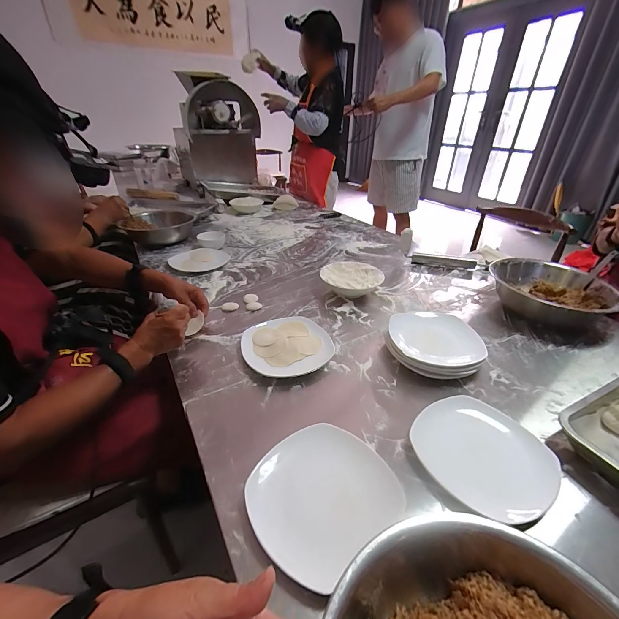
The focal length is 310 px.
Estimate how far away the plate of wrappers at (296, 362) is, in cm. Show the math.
Edge pixels: (242, 356), (331, 339)
Real size ≈ 19.3 cm
Apparent size = √((331 − 242)² + (356 − 339)²) = 91 px
Depth = focal length × real size / apparent size = 310 × 19.3 / 91 = 65.7 cm
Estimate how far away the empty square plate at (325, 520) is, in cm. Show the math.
Edge pixels: (375, 451), (272, 561)
Real size ≈ 19.9 cm
Apparent size = √((375 − 272)² + (561 − 451)²) = 151 px
Depth = focal length × real size / apparent size = 310 × 19.9 / 151 = 40.9 cm
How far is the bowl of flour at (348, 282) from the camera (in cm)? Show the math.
Edge pixels: (321, 278), (384, 276)
Real size ≈ 18.2 cm
Apparent size = √((384 − 321)² + (278 − 276)²) = 63 px
Depth = focal length × real size / apparent size = 310 × 18.2 / 63 = 89.6 cm
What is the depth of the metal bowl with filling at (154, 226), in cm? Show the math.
Edge pixels: (121, 226), (192, 228)
Real size ≈ 29.3 cm
Apparent size = √((192 − 121)² + (228 − 226)²) = 71 px
Depth = focal length × real size / apparent size = 310 × 29.3 / 71 = 127.9 cm
